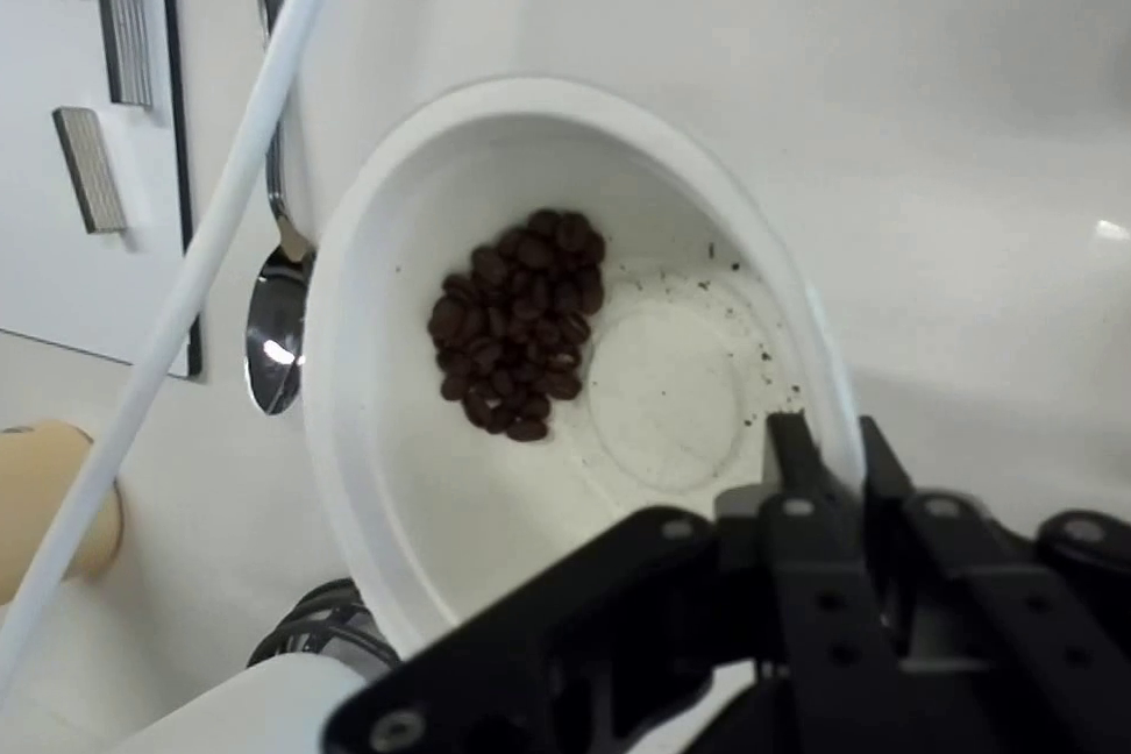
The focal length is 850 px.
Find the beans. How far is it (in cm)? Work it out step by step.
Location: (524, 318)
Edges: (437, 299), (592, 337)
Span in pixels = sqrt((592 - 437)^2 + (337 - 299)^2) = 160 px
Actual span: about 4.0 cm
Distance = focal length * actual span / span in pixels = 850 * 4.0 / 160 = 21.2 cm
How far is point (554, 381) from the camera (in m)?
0.215
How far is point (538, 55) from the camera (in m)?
0.299
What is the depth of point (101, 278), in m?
0.431
